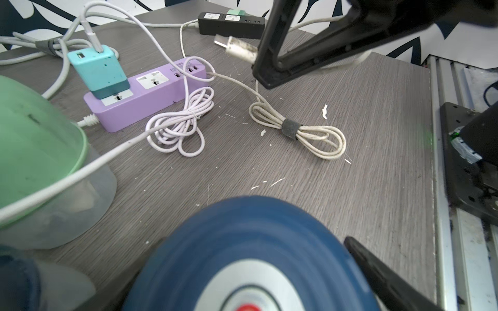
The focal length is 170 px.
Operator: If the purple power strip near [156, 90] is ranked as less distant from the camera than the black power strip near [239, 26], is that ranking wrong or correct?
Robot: Correct.
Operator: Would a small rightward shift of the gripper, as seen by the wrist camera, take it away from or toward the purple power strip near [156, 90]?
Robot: Away from.
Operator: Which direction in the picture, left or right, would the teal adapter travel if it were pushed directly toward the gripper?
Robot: Right.
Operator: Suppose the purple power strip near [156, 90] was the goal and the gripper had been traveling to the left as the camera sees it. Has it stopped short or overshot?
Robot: Stopped short.
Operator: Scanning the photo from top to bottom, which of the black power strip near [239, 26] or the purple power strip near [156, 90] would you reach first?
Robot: The black power strip.
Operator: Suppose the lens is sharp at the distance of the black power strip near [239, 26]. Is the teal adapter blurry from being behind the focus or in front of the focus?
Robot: In front of the focus.
